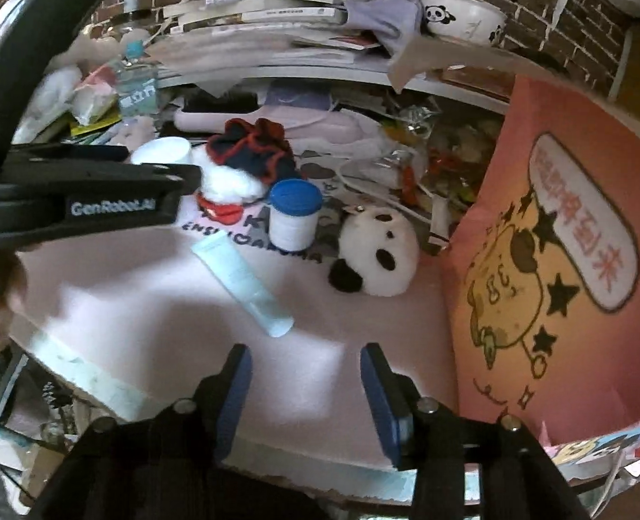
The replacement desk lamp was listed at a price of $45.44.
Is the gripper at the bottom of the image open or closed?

Open

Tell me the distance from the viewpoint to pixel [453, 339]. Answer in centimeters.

Roughly 14.6 cm.

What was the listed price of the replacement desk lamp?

The listed price of the replacement desk lamp was $45.44.

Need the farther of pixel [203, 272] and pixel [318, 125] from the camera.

Pixel [318, 125].

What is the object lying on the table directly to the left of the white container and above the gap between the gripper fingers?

A light blue tube

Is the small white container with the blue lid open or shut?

It is shut.

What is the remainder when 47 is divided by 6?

The remainder is 5.

